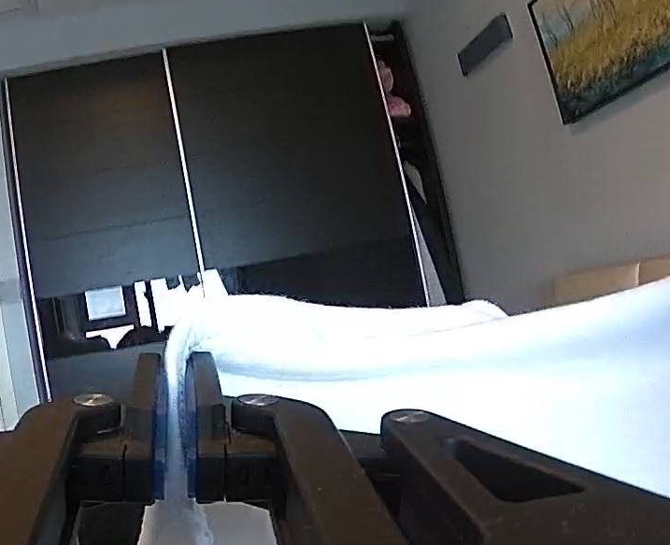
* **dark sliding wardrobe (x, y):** (213, 186)
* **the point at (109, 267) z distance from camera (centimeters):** 270
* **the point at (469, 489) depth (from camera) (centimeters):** 8
